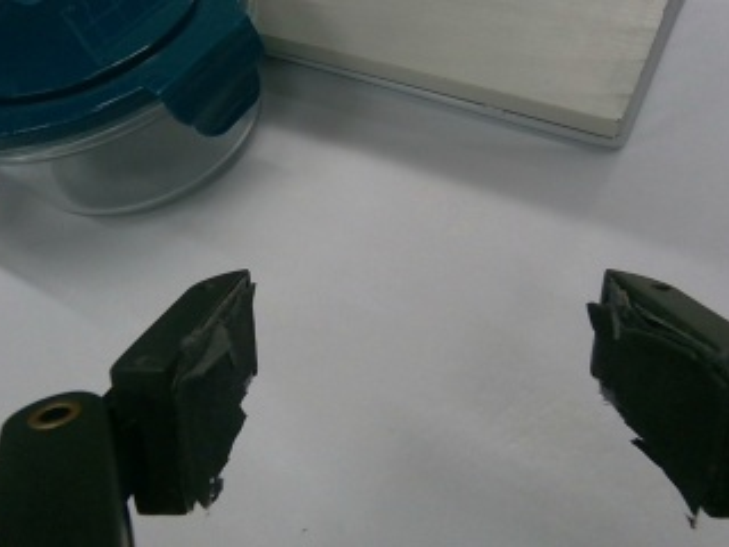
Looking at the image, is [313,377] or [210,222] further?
[210,222]

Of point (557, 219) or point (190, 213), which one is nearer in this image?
point (557, 219)

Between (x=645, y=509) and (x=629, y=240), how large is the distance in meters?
0.098

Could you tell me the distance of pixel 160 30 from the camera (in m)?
0.190

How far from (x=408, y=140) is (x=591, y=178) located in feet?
0.277

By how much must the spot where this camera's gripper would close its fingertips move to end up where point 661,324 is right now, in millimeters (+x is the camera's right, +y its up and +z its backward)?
(35, -2, 35)

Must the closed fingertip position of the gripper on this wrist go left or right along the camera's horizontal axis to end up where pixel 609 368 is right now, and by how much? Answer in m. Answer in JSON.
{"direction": "right", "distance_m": 0.033}

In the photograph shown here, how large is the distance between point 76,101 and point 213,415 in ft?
0.517

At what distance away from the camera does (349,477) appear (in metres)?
0.162

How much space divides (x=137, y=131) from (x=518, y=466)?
199mm

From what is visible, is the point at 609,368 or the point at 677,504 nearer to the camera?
the point at 609,368

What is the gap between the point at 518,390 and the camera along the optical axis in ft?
0.551

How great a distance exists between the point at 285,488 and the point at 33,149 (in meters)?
0.153

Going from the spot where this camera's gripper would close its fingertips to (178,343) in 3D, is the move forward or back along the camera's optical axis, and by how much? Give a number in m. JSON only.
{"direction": "back", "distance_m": 0.040}

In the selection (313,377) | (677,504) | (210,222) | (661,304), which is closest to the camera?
(661,304)

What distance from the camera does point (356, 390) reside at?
6.96 inches

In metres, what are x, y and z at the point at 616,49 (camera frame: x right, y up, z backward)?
(0.119, 0.106, -0.227)

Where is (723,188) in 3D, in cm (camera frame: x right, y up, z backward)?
(14.7, 3.5, -19.7)

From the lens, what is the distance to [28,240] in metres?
0.238

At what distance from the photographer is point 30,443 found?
0.060 metres

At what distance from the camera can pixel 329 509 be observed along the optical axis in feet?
0.519

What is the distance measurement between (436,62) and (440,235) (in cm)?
9.4

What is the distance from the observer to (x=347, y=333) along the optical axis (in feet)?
0.620

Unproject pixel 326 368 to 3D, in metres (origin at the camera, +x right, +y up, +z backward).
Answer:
(-0.014, -0.035, -0.183)

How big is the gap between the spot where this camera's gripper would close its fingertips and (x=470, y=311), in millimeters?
79

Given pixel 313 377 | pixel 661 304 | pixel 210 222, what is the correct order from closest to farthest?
pixel 661 304
pixel 313 377
pixel 210 222

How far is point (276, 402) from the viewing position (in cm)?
17.9
